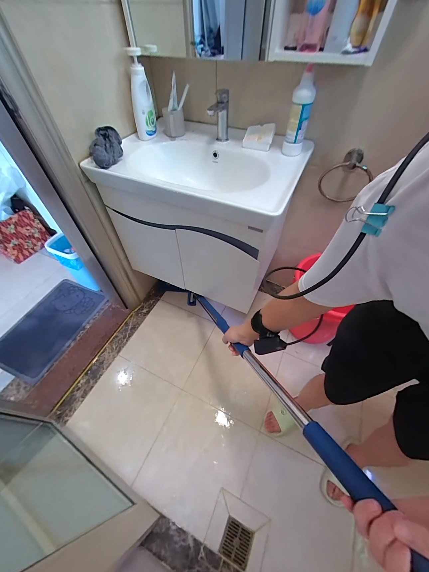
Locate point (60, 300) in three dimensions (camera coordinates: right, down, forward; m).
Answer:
(-0.982, 0.094, 1.385)

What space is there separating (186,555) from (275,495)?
350 mm

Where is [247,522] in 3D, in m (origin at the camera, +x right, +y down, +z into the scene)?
(0.116, 0.828, 0.762)

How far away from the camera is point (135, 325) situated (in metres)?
1.25

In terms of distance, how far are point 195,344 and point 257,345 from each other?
0.75 metres

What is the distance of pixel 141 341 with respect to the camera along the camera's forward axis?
118.9 centimetres

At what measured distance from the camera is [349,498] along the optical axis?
9.86 inches

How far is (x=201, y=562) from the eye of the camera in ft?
2.33

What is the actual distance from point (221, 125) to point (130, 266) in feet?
2.54

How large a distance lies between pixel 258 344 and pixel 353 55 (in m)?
0.76

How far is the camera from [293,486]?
821mm

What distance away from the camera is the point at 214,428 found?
94.5 centimetres

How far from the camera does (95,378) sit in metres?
1.10

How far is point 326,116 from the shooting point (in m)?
0.70

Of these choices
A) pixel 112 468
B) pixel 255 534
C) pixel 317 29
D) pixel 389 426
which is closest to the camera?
pixel 317 29

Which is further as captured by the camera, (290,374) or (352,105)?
(290,374)

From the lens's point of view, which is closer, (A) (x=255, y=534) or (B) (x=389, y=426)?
(B) (x=389, y=426)

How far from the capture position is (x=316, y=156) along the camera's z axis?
0.78 metres

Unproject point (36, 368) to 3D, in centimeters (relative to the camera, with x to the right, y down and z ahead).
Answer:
(-90.8, 42.0, 111.0)

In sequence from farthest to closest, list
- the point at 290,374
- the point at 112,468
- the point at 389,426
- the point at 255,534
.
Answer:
1. the point at 290,374
2. the point at 112,468
3. the point at 255,534
4. the point at 389,426

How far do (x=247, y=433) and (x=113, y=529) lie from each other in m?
0.54

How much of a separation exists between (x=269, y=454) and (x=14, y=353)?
1.37 meters

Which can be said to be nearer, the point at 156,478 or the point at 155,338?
the point at 156,478
